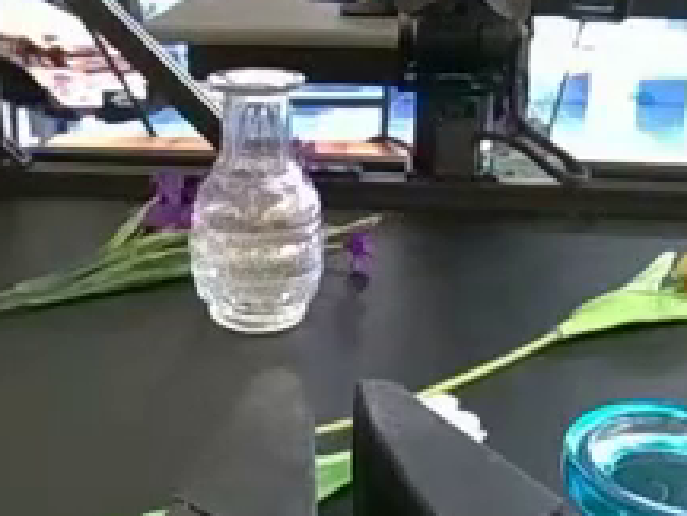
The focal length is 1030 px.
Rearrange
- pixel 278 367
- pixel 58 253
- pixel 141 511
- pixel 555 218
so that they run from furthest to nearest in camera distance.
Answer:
pixel 555 218, pixel 58 253, pixel 278 367, pixel 141 511

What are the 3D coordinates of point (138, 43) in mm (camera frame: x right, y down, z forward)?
(-150, -156, 740)

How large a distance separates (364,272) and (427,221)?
10.5cm

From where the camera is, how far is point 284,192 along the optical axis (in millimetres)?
538

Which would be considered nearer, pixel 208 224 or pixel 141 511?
pixel 141 511

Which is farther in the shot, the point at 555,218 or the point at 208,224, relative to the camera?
the point at 555,218

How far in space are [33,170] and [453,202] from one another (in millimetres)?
317

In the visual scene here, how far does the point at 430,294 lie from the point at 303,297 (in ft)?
0.290

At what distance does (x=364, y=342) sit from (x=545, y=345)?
0.094m

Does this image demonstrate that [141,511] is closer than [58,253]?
Yes

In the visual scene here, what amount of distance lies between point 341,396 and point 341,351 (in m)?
0.047

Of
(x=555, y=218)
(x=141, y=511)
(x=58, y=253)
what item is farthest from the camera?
(x=555, y=218)

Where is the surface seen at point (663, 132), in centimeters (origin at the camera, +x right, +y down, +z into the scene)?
(98.6, -39.2, 328.4)

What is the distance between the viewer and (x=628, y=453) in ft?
0.712

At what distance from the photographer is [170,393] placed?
491 mm

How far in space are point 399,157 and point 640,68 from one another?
8.464ft

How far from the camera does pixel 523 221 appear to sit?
729 mm

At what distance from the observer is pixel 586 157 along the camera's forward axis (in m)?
0.845

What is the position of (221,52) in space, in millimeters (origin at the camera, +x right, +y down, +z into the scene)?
(-141, -233, 1168)

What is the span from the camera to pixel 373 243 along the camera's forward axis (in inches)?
26.87

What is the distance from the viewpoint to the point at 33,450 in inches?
17.27

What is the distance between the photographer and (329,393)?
1.626 ft

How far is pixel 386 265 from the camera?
647 millimetres
